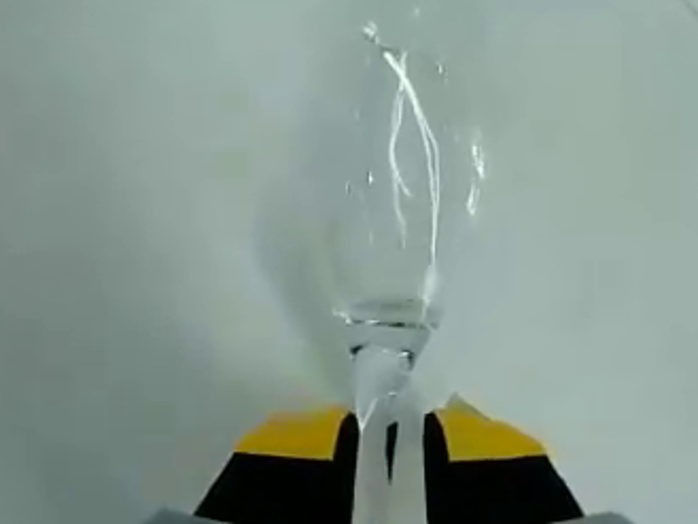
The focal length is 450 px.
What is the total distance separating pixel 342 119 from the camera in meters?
0.159

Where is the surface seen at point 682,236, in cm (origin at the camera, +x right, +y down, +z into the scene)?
(14.5, -0.6, 15.7)

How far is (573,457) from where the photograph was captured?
0.141 metres

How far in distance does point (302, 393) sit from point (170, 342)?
4.7cm

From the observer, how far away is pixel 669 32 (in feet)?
0.583

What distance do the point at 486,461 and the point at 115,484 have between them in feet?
0.421

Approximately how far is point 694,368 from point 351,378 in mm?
146

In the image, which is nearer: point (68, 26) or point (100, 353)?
point (100, 353)

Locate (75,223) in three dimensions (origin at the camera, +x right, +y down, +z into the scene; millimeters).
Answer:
(-104, -10, 147)

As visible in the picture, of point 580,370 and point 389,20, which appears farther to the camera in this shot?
point 389,20

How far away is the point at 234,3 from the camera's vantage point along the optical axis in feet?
0.544

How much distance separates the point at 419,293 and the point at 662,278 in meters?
0.106

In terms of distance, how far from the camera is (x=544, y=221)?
0.510 feet

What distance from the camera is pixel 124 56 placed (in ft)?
0.523

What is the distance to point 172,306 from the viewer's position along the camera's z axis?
0.475 feet

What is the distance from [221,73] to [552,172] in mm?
136

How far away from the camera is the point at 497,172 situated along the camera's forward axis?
158mm

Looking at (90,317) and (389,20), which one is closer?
(90,317)

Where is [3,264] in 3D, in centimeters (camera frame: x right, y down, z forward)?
(-14.0, 0.7, 14.3)

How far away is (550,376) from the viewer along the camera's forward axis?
5.76 inches

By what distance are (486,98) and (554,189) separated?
45 mm
